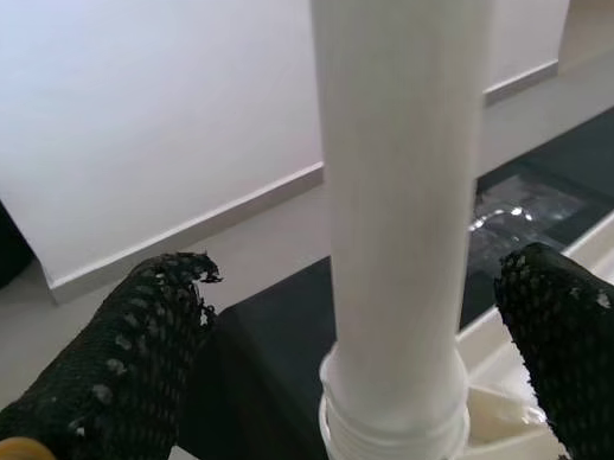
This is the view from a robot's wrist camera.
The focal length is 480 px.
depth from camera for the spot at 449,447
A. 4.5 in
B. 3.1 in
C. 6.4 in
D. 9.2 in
C

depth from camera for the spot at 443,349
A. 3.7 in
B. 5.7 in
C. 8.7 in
B

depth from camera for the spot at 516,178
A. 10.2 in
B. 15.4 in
B

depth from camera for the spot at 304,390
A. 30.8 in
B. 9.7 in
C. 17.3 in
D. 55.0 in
B

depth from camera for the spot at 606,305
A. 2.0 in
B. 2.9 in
B

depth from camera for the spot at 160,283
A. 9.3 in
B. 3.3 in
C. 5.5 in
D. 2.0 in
B

